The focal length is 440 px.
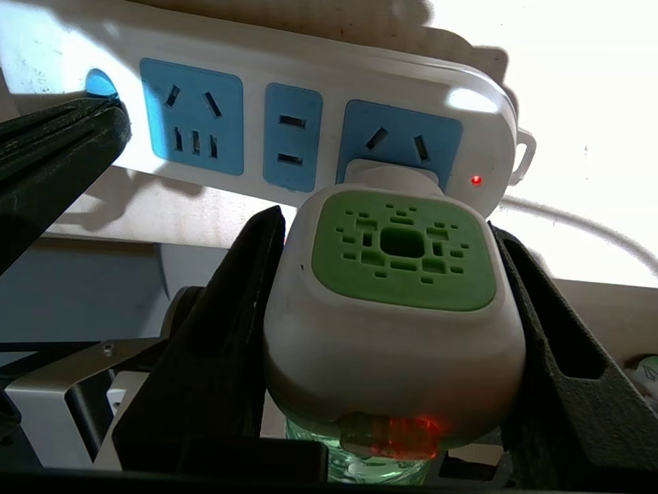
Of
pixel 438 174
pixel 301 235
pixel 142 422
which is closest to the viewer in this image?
pixel 142 422

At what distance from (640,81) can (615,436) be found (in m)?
0.17

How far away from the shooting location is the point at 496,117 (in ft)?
0.46

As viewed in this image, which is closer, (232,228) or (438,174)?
(438,174)

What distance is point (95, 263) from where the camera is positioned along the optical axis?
1215 mm

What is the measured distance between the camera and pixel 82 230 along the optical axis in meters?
0.23

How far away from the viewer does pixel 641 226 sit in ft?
0.72

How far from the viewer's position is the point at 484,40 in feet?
0.55

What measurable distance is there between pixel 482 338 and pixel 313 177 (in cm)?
10.7

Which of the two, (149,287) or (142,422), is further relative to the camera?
(149,287)

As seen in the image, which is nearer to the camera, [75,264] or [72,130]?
[72,130]

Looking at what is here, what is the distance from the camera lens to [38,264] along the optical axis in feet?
3.95

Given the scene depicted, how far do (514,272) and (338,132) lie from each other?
0.08 meters

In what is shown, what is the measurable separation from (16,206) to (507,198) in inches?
7.88

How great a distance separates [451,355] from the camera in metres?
0.07

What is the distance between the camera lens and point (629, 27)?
0.527ft

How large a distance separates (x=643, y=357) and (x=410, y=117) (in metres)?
1.54

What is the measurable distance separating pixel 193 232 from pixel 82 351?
258mm

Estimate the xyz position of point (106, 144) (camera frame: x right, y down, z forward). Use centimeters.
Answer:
(-8.2, -3.8, 16.4)

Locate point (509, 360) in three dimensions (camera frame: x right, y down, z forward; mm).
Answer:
(31, 19, 74)

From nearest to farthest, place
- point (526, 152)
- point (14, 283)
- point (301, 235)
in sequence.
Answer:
point (301, 235), point (526, 152), point (14, 283)

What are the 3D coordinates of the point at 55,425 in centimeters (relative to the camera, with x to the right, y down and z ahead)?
(-24.5, 15.9, 39.5)

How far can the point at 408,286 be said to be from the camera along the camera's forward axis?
7.8 cm
